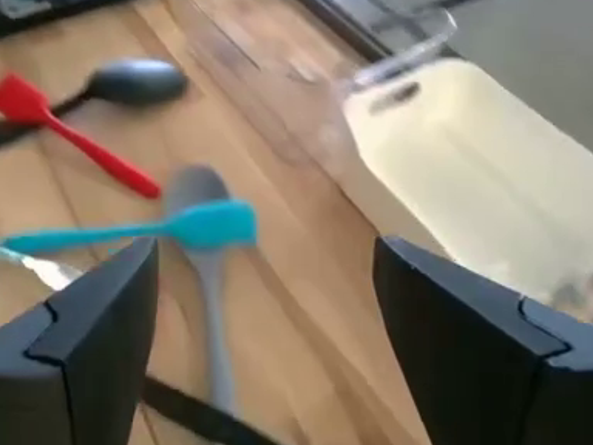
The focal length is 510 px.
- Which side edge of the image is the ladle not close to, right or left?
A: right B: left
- A: right
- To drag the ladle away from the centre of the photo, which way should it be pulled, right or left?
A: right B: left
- B: left
